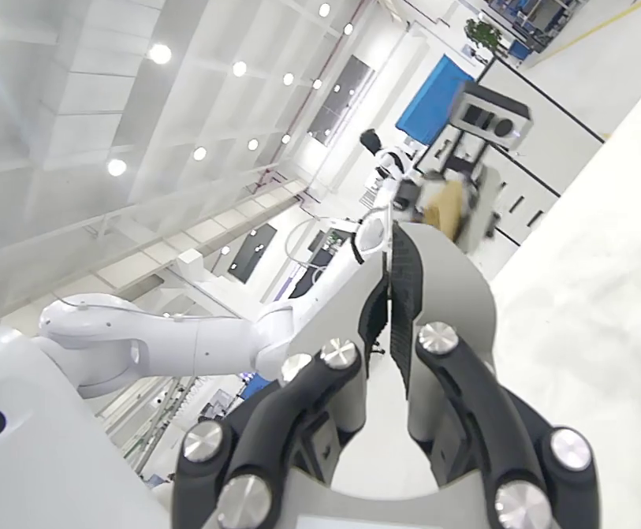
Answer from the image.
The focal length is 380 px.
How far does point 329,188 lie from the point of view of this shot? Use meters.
About 5.88 m.
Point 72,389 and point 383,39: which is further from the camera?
Point 383,39.
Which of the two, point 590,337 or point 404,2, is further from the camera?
Point 404,2.
